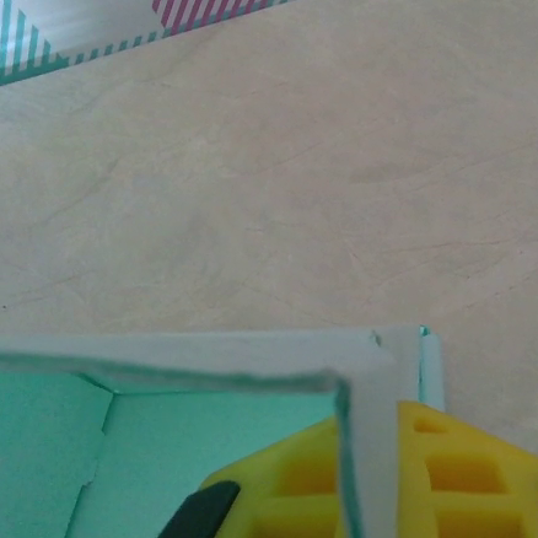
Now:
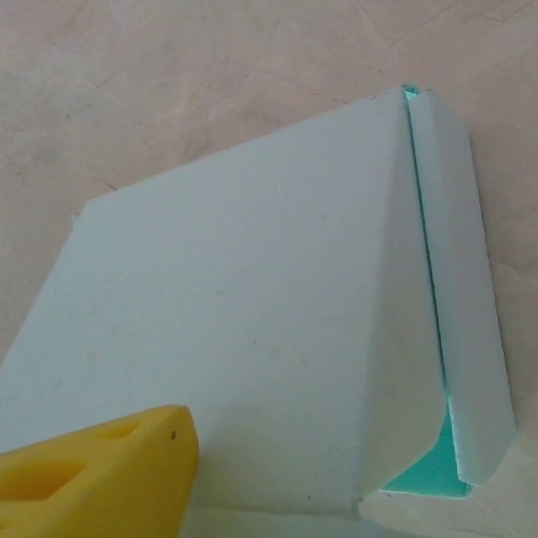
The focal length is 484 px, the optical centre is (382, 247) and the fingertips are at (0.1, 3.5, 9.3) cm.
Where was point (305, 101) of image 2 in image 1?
[294, 318]
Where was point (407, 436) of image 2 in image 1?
out of view
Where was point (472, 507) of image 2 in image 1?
out of view
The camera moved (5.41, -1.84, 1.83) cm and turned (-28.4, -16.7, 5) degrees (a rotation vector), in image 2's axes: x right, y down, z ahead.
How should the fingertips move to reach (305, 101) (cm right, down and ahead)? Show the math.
Match in image 1: (294, 318)
Lens distortion: small
With the camera's turn undone = (294, 318) rotated by (28.4, 16.7, -5) degrees = (434, 71)
Disparity in x = 434 - 305 = 129 px
Pixels from centre = 434 - 382 = 52 px
Depth = (focal length * move right - pixels from centre * move ahead) / disparity = (484 * 5.41 - 52 * 1.83) / 129 = (2618.44 - 95.16) / 129 = 2523.28 / 129 = 19.6 cm
Right of the camera = (x - centre x) * depth / focal length = (305 - 382) * 19.6 / 484 = -3.1 cm
Down from the camera = (y - centre y) * depth / focal length = (101 - 247) * 19.6 / 484 = -5.9 cm
Offset = (right, down, depth) - fingertips = (-3.1, -5.9, 19.6) - (0.1, 3.5, 9.3) = (-3.2, -9.4, 10.3) cm
Would the fingertips close on that exact spot? no
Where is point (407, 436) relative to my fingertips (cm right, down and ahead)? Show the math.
Match in image 1: out of view, so can't triangulate
Estimated depth ≈ 9.8 cm
Right of the camera = (x - centre x) * depth / focal length = (407 - 382) * 9.8 / 484 = 0.5 cm
Down from the camera = (y - centre y) * depth / focal length = (436 - 247) * 9.8 / 484 = 3.8 cm
Offset = (right, down, depth) - fingertips = (0.5, 3.8, 9.8) - (0.1, 3.5, 9.3) = (0.4, 0.3, 0.5) cm
Would the fingertips close on that exact spot? yes
